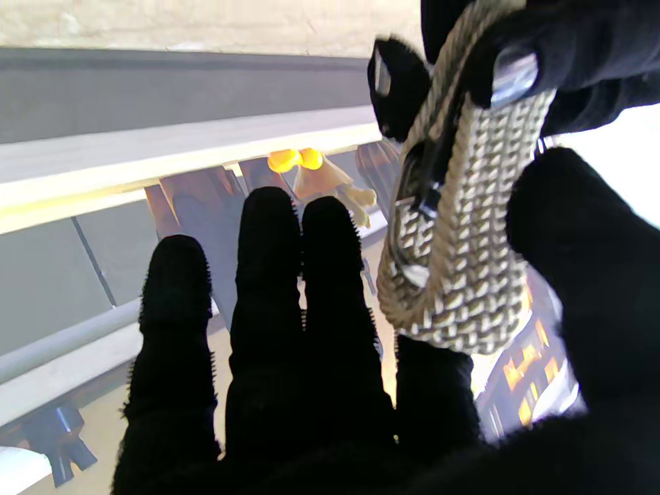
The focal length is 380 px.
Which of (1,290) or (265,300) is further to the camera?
(1,290)

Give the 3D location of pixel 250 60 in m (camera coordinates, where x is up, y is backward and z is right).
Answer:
(0.242, -0.487, -0.103)

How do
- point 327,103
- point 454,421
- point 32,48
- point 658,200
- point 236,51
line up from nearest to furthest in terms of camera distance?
point 454,421, point 32,48, point 236,51, point 327,103, point 658,200

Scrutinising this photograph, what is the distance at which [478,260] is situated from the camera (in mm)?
99

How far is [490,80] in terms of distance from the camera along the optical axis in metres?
0.089

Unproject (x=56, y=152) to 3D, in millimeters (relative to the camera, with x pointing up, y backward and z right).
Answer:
(82, -323, -235)

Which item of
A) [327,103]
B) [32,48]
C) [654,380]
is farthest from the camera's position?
[327,103]

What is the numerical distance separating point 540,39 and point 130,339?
0.353 metres

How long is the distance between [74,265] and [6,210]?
2.47 inches

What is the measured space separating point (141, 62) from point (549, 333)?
3.524 ft

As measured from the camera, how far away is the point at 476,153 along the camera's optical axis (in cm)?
10.1

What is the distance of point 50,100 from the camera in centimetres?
33.1

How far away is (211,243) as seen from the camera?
1.304 feet

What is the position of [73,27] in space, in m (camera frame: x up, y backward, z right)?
(0.185, -0.315, -0.216)

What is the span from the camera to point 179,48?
1.344ft

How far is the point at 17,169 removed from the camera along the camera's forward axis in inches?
11.93

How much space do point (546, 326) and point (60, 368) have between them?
41.62 inches

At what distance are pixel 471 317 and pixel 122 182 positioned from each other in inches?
13.88

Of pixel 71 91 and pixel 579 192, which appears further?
pixel 71 91

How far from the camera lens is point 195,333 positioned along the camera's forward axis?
10.6cm

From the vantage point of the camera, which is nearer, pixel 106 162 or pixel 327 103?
pixel 106 162

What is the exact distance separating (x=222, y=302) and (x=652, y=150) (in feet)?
13.901

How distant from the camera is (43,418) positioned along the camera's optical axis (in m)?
0.279
